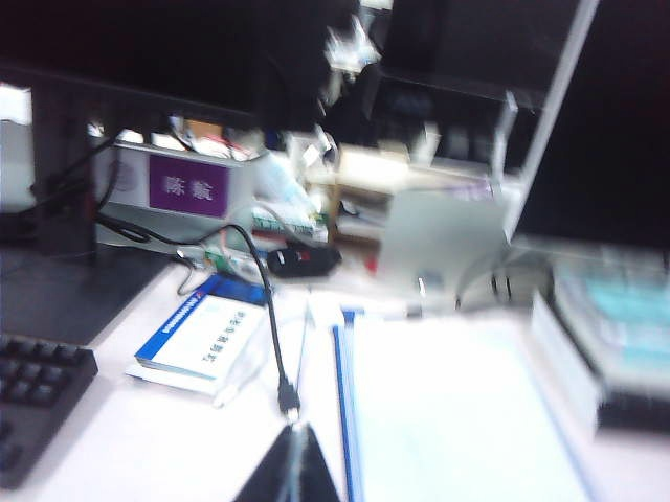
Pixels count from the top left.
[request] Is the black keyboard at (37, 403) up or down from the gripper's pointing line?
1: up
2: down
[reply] 2
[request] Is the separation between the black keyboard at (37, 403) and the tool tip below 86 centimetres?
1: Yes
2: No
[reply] 1
